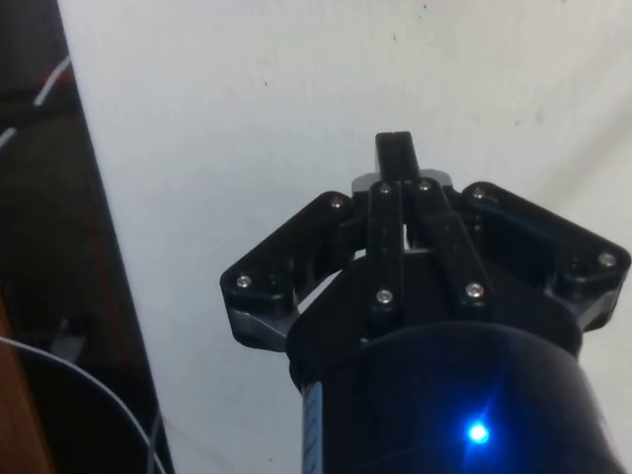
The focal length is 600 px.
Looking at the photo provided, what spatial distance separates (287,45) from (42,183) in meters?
1.219

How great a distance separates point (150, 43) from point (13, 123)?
94.2 cm

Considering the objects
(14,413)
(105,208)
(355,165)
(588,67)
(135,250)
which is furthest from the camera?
(105,208)

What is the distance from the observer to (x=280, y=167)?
0.548 metres

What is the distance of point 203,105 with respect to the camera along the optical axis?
0.541 m

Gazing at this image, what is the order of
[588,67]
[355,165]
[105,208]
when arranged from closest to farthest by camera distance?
[588,67] → [355,165] → [105,208]

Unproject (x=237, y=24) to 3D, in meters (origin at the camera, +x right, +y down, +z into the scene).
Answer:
(-0.068, -0.188, 0.509)

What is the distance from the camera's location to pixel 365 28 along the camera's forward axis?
0.490 m

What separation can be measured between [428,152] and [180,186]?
0.236 metres

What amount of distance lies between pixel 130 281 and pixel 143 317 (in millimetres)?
42

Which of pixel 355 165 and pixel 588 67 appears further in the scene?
pixel 355 165

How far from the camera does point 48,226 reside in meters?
1.574

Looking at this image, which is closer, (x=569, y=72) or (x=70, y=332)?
(x=569, y=72)

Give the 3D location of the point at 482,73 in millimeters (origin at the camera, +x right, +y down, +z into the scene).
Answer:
(132, -139, 484)

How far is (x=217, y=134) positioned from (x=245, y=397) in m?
0.287

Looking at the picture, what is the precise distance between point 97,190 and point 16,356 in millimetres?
829

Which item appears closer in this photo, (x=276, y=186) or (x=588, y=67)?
(x=588, y=67)

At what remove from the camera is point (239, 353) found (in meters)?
0.634

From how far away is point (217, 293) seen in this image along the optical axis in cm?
61.3

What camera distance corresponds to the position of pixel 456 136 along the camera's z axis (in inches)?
19.91

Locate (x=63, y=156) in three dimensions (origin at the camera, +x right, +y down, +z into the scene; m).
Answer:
(-0.624, -0.224, 1.488)

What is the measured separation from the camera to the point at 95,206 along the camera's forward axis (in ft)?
5.018

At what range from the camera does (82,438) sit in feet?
5.942
